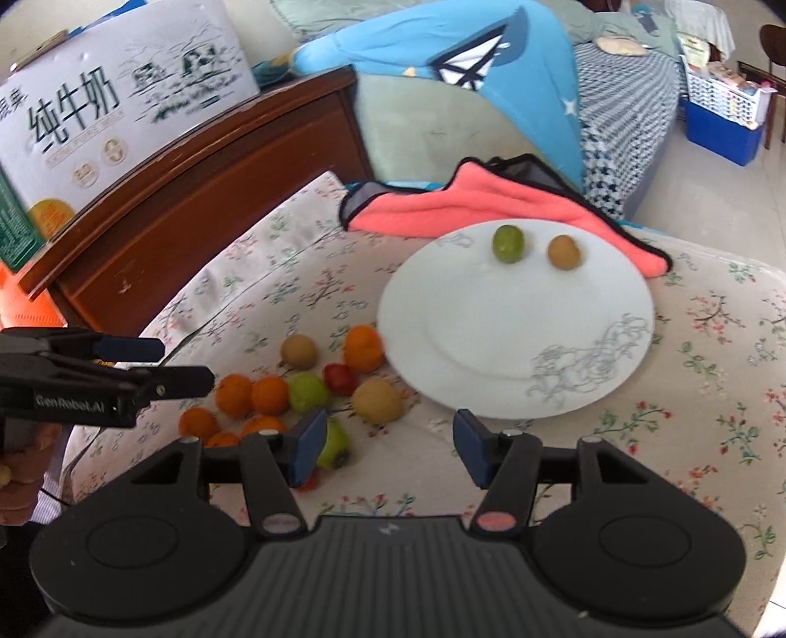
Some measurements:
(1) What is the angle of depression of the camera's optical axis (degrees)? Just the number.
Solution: 42
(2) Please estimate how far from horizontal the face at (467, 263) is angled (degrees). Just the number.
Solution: 10
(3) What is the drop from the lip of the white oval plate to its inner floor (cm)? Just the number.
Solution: 1.3
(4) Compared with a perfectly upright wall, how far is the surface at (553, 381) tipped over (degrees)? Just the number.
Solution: 72
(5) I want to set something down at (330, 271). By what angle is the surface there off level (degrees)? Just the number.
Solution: 0
